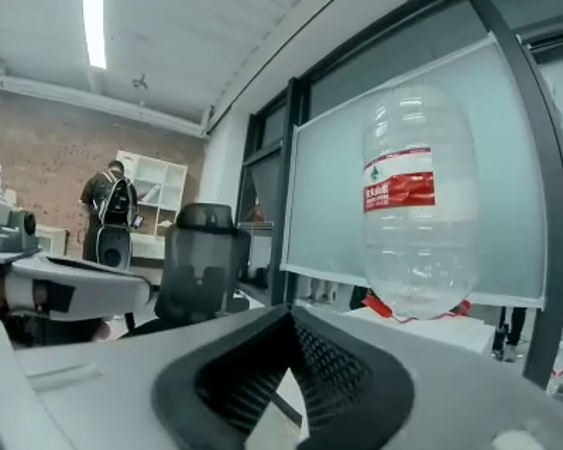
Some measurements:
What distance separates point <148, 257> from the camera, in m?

2.70 metres.

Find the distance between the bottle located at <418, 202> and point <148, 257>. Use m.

3.19 metres.

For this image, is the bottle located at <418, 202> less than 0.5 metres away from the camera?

Yes.

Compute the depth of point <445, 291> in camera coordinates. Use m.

0.28 metres.

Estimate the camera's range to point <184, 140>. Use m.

3.03 metres.

